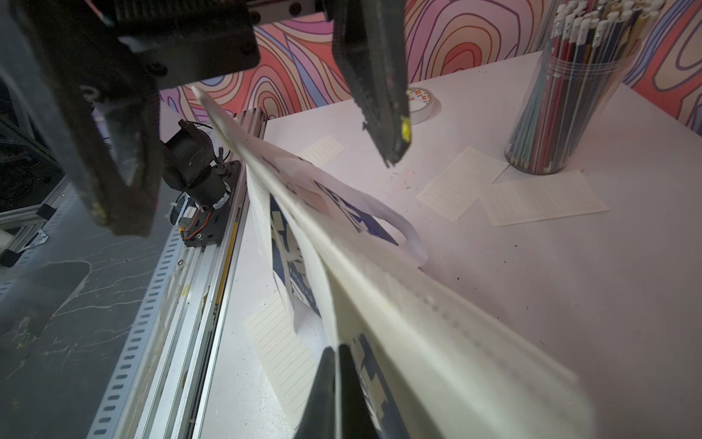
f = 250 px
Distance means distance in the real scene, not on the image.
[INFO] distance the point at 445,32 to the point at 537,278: 21.7 inches.
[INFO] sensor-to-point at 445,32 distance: 22.7 inches.
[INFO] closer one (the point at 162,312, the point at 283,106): The point at 162,312.
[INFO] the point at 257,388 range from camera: 11.6 inches.
